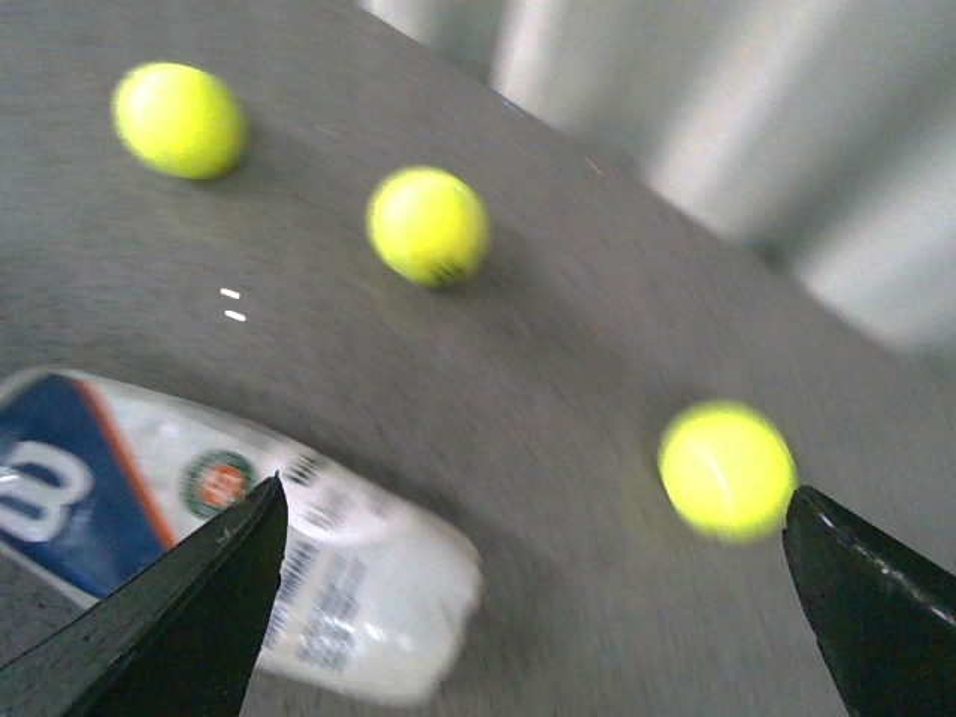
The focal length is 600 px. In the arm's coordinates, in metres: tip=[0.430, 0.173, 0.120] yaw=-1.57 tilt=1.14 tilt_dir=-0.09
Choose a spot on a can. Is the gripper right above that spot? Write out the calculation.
Can: at (366, 575)
Spot straight below the gripper: (419, 650)
Offset right in the image: about -0.023 m
Offset up in the image: about 0.025 m
Image right, in the arm's axes = (cos(yaw), sin(yaw)) = (cos(-1.57), sin(-1.57)) = (0.001, -1.000)
Image up, in the arm's axes = (-sin(yaw), cos(yaw)) = (1.000, 0.001)
Move = offset right * image right + offset up * image up = -0.023 * (0.001, -1.000) + 0.025 * (1.000, 0.001) = (0.025, 0.023) m
Target = tip + move = (0.430, 0.173) + (0.025, 0.023) = (0.455, 0.196) m
Distance to move = sqrt(0.025^2 + 0.023^2) = 0.034 m
Lined up (within 0.02 m)? 0.034 >= 0.02, so no
